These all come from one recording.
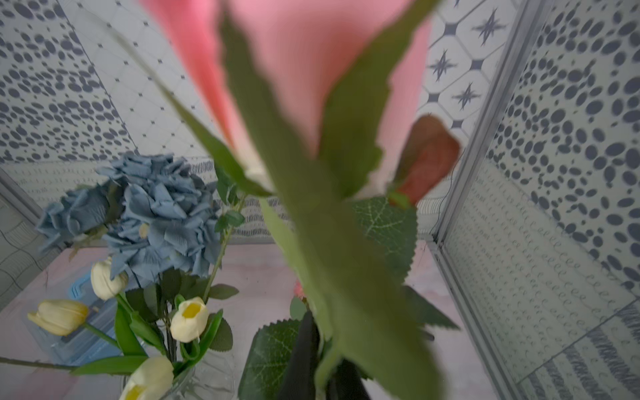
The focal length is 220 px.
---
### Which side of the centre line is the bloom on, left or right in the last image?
Left

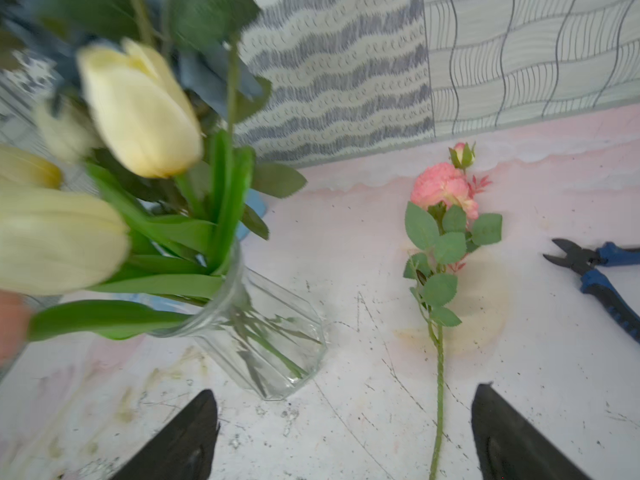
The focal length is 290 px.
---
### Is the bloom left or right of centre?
Left

